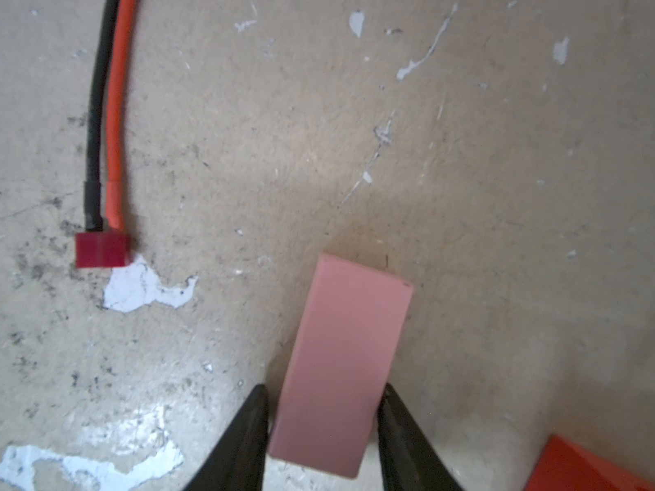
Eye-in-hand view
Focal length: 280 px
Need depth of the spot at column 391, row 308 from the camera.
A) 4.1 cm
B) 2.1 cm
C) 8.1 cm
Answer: C
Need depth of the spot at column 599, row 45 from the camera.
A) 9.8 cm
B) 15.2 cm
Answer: A
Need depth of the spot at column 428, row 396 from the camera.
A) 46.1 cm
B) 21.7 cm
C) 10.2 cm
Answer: C
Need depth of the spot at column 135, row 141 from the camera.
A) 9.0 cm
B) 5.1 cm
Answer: A
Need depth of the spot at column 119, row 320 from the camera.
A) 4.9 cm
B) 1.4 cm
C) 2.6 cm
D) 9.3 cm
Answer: D
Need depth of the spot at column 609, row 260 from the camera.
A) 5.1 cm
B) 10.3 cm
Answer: B
